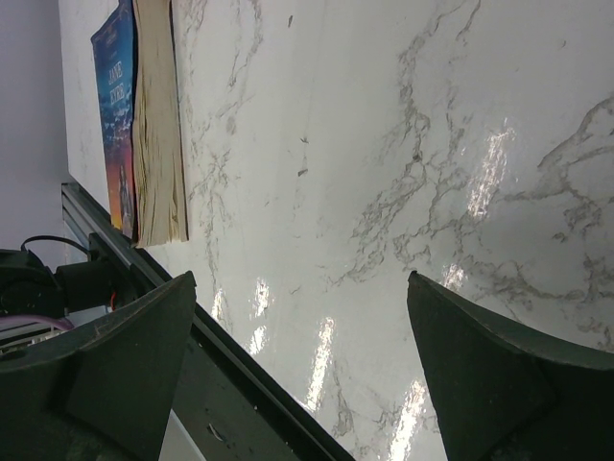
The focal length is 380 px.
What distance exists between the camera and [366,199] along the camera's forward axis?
0.636 ft

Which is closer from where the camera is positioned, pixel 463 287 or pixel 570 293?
pixel 570 293

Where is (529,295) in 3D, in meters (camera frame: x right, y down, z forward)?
(0.086, 0.025, 0.144)

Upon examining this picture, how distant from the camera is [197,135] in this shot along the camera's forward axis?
1.027 ft

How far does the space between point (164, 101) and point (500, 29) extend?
0.882ft

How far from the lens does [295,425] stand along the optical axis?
0.267 meters

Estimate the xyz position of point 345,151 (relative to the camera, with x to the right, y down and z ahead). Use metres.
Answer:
(0.022, -0.043, 0.200)

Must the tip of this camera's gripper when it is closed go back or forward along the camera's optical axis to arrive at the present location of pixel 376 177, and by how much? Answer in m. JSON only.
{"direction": "forward", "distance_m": 0.039}

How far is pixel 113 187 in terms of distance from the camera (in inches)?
16.25

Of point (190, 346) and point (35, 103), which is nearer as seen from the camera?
point (190, 346)

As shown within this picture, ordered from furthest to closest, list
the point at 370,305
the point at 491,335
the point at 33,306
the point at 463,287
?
1. the point at 33,306
2. the point at 370,305
3. the point at 463,287
4. the point at 491,335

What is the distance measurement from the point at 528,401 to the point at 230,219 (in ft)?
0.807

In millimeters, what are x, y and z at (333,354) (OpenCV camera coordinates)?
(17, 75, 227)

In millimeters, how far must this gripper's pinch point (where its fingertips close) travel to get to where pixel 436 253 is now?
65

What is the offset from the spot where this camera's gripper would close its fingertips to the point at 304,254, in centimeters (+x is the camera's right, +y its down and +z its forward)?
(0.1, -0.7, 8.5)

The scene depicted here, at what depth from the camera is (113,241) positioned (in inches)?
20.28

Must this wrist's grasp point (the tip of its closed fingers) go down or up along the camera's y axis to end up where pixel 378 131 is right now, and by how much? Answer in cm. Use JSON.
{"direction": "up", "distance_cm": 7.0}

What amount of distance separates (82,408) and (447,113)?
6.24 inches

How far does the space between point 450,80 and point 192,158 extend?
9.10 inches

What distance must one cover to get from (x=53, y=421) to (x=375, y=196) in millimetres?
156

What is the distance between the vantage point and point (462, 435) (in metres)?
0.099

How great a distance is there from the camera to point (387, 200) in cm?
18.5

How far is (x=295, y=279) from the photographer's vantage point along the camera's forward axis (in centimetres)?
24.4

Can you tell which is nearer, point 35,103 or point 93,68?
point 93,68

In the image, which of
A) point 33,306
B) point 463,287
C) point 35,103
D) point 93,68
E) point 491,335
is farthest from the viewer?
point 35,103

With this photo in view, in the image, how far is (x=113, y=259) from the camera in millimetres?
498

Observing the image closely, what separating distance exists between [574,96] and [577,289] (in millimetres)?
67
